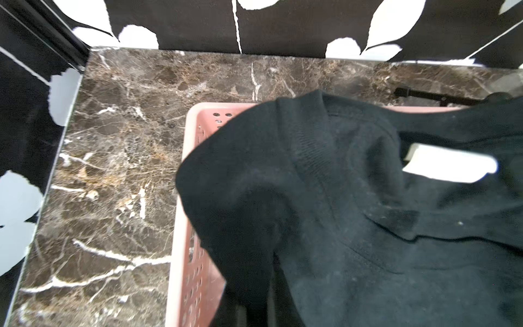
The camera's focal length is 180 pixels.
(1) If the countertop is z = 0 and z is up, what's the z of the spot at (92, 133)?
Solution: It's 0 mm up.
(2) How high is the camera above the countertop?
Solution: It's 269 mm up.
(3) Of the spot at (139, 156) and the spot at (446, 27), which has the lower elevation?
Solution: The spot at (139, 156) is lower.
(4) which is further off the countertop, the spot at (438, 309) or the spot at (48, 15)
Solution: It's the spot at (438, 309).
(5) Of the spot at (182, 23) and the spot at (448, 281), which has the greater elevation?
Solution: It's the spot at (448, 281).
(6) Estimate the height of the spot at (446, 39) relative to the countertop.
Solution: Its height is 38 mm.
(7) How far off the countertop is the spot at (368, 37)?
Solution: Its height is 35 mm.
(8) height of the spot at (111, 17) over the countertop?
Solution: Its height is 42 mm.
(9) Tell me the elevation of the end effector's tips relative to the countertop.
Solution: The tips are 163 mm up.
